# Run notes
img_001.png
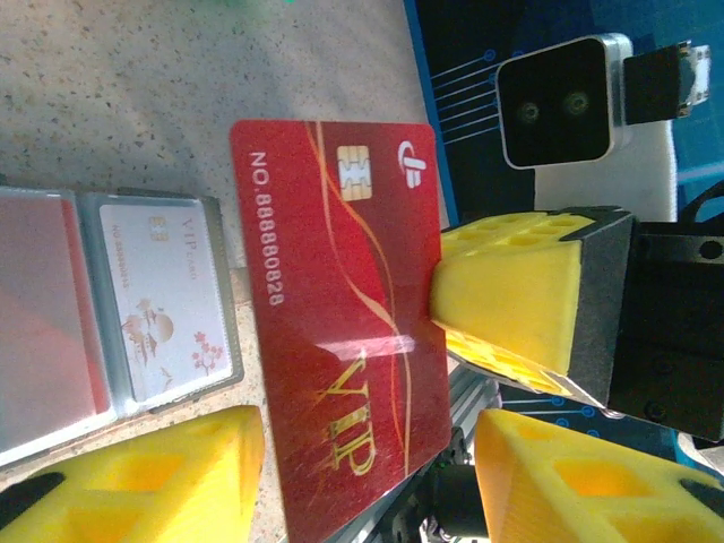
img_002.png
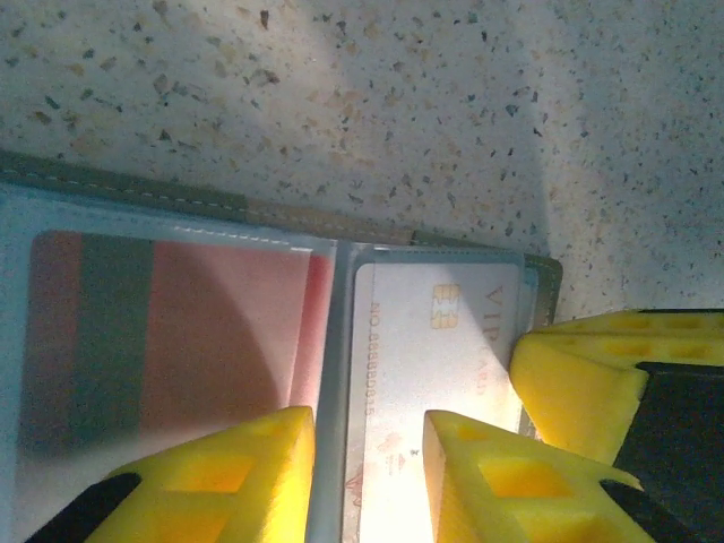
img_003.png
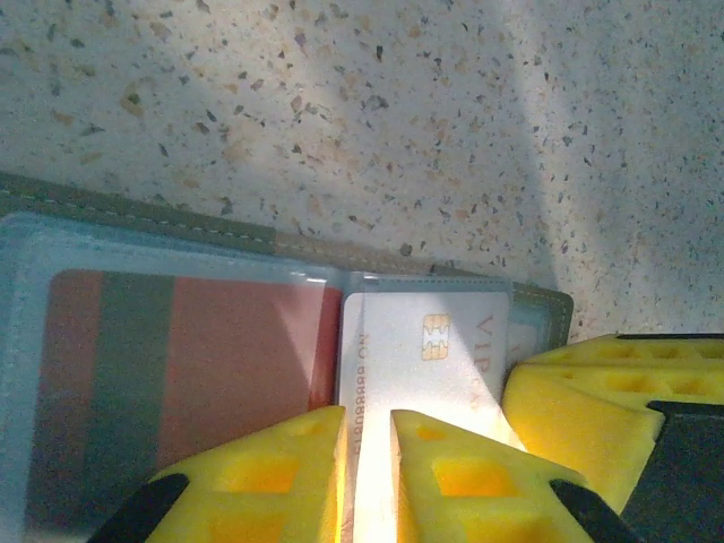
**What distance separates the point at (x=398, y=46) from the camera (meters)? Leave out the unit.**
0.108

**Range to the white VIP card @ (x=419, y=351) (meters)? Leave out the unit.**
0.102

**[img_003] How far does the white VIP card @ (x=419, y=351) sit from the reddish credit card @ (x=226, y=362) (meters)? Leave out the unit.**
0.043

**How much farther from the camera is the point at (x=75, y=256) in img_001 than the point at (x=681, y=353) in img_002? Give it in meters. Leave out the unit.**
0.073

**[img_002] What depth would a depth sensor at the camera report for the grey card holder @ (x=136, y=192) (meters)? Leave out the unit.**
0.086

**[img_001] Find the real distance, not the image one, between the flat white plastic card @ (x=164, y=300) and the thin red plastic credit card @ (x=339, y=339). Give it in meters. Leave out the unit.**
0.141

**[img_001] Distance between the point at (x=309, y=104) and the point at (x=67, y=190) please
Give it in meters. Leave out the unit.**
0.229

